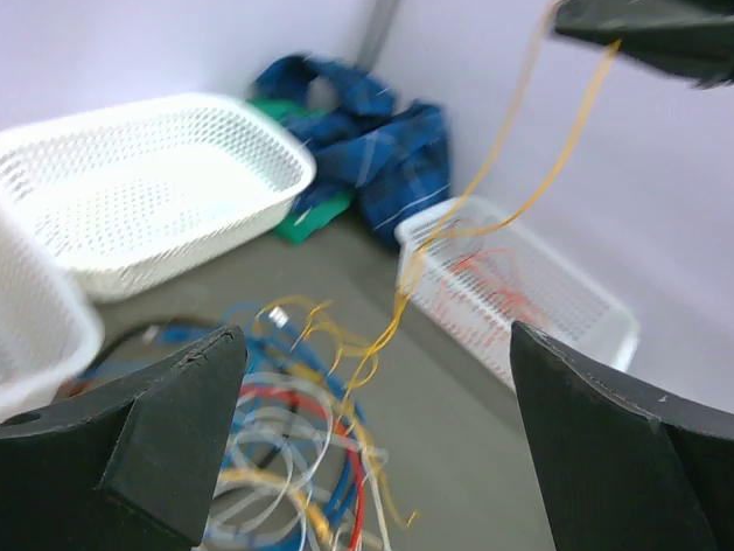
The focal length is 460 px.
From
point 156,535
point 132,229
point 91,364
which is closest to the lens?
point 156,535

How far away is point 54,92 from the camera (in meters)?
0.532

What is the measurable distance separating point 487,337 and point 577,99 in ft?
1.265

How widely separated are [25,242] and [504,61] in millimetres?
688

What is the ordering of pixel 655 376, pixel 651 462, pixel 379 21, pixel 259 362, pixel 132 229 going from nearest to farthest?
1. pixel 651 462
2. pixel 259 362
3. pixel 132 229
4. pixel 655 376
5. pixel 379 21

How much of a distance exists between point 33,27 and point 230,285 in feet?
1.123

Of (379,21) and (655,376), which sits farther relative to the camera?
(379,21)

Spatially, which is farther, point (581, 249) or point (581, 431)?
point (581, 249)

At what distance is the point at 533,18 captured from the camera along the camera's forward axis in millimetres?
677

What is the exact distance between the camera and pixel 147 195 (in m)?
0.624

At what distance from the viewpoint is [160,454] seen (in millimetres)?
93

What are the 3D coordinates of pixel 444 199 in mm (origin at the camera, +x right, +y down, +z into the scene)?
(134, -133, 793)

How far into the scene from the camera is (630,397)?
85 mm

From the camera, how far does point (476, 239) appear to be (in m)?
0.821

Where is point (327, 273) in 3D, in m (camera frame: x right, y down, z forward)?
(-0.058, -0.003, 0.676)

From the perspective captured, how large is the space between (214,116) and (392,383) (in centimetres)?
47.2

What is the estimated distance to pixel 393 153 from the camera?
0.689 metres

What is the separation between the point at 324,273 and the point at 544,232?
382mm

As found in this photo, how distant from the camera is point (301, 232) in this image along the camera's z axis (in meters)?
0.686

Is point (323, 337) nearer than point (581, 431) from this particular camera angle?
No

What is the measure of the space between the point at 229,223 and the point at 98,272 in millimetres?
142

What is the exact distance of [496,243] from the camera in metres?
0.804

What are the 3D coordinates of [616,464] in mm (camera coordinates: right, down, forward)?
(45, 34, 81)
